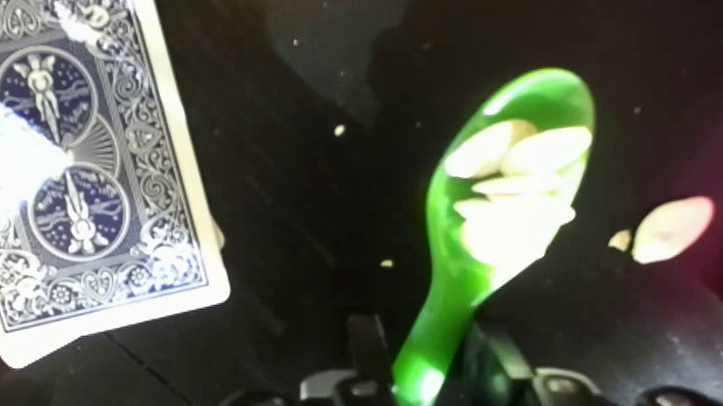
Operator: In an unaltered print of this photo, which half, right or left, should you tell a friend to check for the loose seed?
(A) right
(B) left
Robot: (A) right
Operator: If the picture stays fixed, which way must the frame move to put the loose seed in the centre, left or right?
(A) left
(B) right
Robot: (B) right
